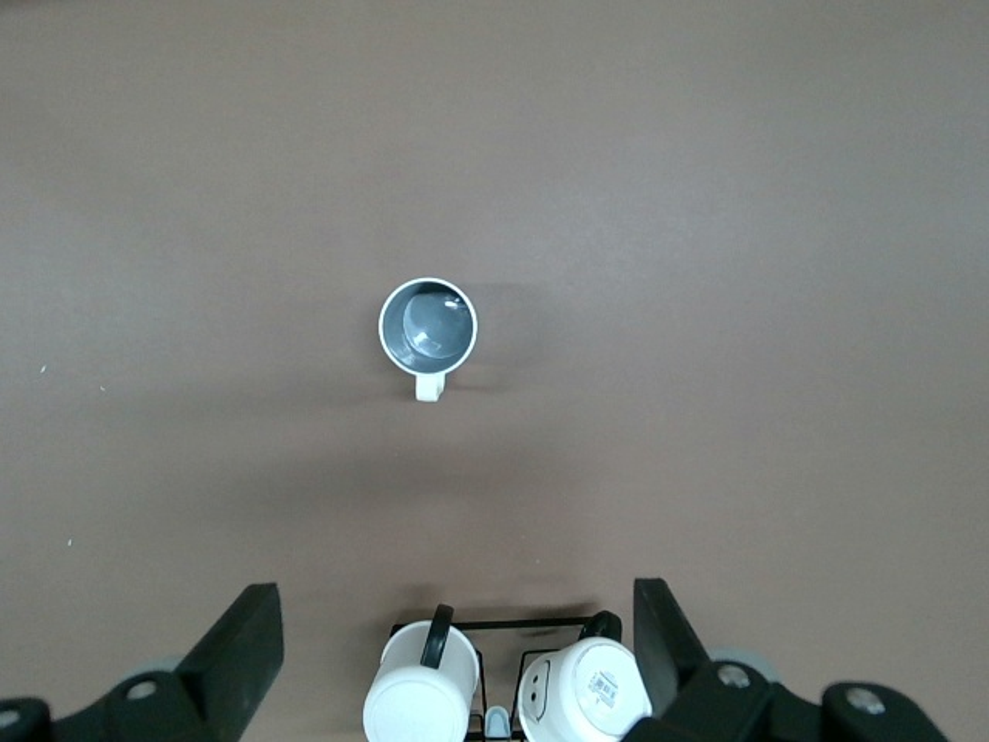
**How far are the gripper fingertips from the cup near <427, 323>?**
Roughly 44.4 cm

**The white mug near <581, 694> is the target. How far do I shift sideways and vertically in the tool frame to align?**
Right 7.9 cm; down 22.8 cm

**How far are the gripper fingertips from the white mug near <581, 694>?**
Roughly 37.0 cm

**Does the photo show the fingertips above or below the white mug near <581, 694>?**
Above

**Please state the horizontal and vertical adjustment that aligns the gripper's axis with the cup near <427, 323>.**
Left 5.5 cm; up 5.9 cm

